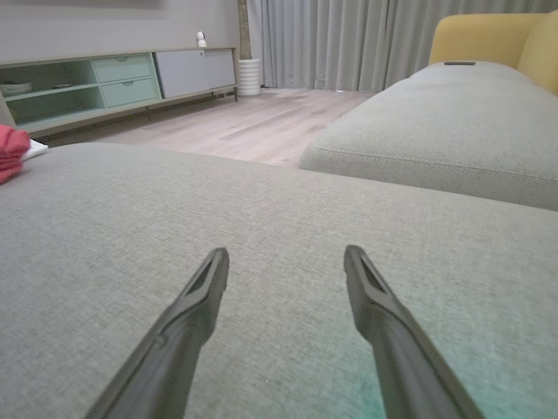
### Next: point x=210, y=49 or point x=22, y=198, which is closer to the camera?
point x=22, y=198

### Which is further into the scene, point x=189, y=255 or point x=321, y=117?
point x=321, y=117

### Estimate how far from the lens point x=361, y=398 is.
0.086 m

### If I'm looking through this camera, how far away is point x=457, y=159?
0.411 m

### How far into the scene is point x=430, y=376, counting from the camera?
0.058 m

